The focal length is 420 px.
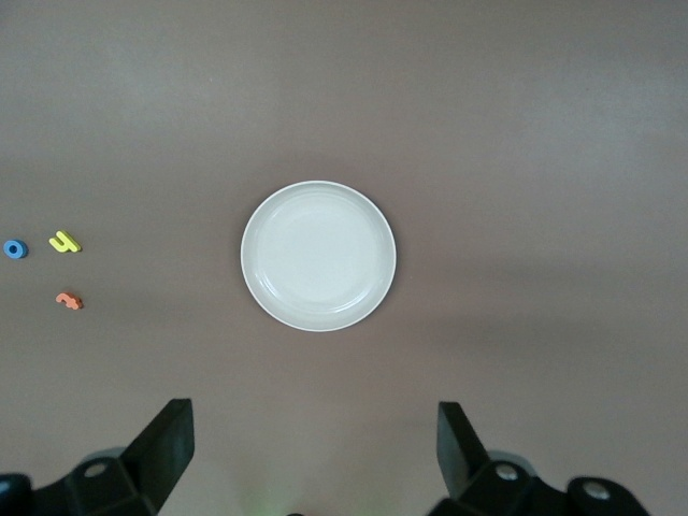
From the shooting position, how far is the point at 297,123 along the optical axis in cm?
51.8

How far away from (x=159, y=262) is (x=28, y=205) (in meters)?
0.185

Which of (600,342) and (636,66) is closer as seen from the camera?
(636,66)

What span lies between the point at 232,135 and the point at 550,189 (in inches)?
16.20

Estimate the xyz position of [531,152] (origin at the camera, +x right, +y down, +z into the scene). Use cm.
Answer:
(23.3, -13.6, 52.2)

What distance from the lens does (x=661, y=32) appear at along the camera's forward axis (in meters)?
0.489

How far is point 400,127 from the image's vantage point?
51.7 cm

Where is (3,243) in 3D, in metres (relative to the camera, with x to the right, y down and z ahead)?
(-0.464, -0.022, 0.558)

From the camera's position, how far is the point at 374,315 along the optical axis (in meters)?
0.575

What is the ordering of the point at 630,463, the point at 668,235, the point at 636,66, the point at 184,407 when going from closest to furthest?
1. the point at 184,407
2. the point at 636,66
3. the point at 668,235
4. the point at 630,463

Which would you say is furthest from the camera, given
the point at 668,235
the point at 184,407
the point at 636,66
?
the point at 668,235

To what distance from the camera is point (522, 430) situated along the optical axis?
2.009ft

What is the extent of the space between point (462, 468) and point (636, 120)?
0.563 metres

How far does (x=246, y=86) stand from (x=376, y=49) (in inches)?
6.46

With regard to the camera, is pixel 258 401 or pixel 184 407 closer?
pixel 184 407

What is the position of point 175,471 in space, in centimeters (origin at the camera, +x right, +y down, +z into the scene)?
(-5.6, 6.9, 13.4)

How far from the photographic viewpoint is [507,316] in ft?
1.879

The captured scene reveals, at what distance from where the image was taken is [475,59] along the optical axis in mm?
498

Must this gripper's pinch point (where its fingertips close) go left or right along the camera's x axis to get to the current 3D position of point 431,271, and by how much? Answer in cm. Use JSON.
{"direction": "right", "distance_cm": 12.5}

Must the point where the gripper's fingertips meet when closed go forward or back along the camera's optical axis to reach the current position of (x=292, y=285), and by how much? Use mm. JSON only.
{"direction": "forward", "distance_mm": 399}

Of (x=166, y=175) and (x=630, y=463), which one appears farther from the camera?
(x=630, y=463)

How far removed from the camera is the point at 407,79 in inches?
19.85

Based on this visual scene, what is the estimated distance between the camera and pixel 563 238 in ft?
1.793

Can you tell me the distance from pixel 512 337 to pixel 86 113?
633 mm

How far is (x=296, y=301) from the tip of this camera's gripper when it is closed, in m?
0.407

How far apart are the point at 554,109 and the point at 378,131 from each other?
0.714 feet

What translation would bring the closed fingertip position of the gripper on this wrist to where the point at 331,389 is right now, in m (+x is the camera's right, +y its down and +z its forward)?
(-0.011, 0.129, 0.439)
